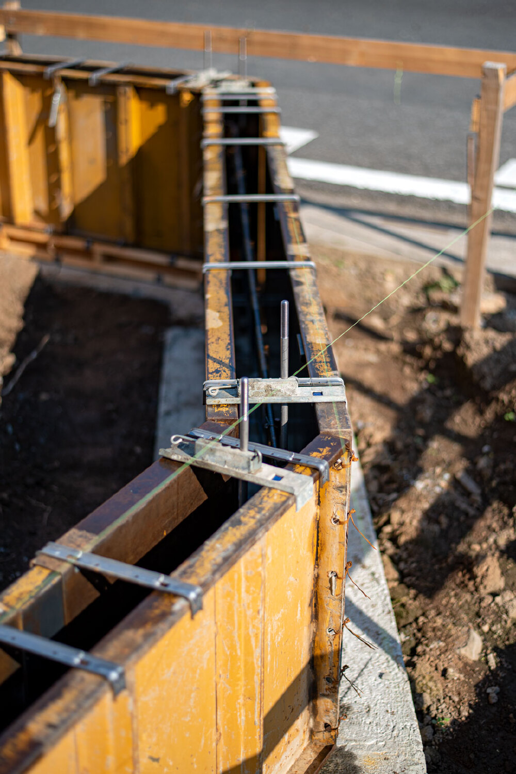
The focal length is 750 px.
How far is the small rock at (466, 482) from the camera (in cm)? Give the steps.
Edges: (458, 471), (479, 496)
True size ≈ 19.7 cm
Apparent size = √((479 - 458)² + (496 - 471)²) = 33 px
Distance from the camera = focal length · true size / apparent size = 750 · 19.7 / 33 = 447.7 cm
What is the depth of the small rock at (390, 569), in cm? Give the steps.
Edges: (385, 553), (393, 581)
True size ≈ 15.5 cm
Apparent size = √((393 - 385)² + (581 - 553)²) = 29 px
Distance from the camera = focal length · true size / apparent size = 750 · 15.5 / 29 = 400.9 cm
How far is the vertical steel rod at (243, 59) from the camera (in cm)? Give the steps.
Edges: (242, 36), (242, 76)
True size ≈ 37.3 cm
Apparent size = 76 - 36 = 40 px
Distance from the camera = focal length · true size / apparent size = 750 · 37.3 / 40 = 699.4 cm
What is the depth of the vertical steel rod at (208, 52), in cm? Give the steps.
Edges: (208, 30), (207, 69)
True size ≈ 36.4 cm
Apparent size = √((208 - 207)² + (69 - 30)²) = 39 px
Distance from the camera = focal length · true size / apparent size = 750 · 36.4 / 39 = 700.0 cm
